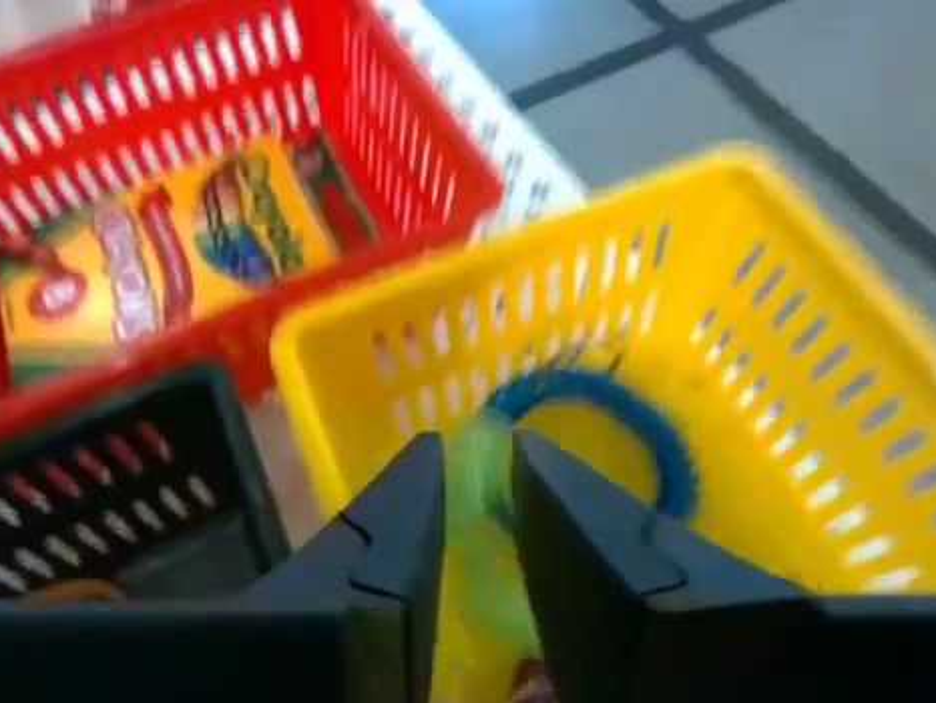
Question: how much left or right till im lined up with the yellow basket @ (794, 382)
No need to be exact.
Answer: 7 centimeters to the right

Question: Estimate how much forward motion is left before the fingertips draw level with the yellow basket @ (794, 382). No need to be exact.
Answer: approx. 4 centimeters

